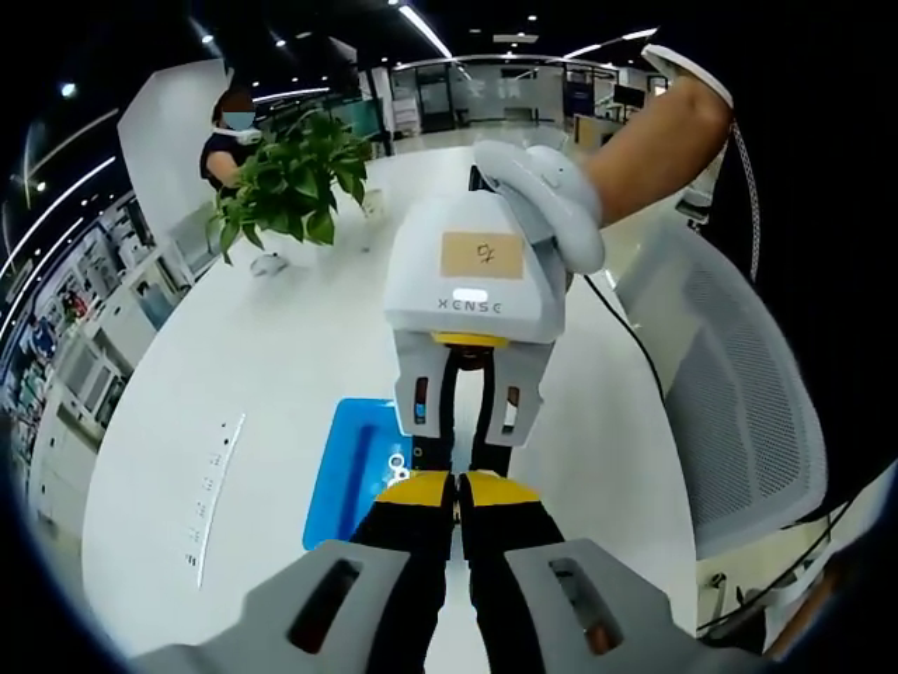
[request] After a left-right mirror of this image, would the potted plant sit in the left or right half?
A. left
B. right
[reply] B
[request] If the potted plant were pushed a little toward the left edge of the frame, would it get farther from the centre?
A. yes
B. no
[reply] A
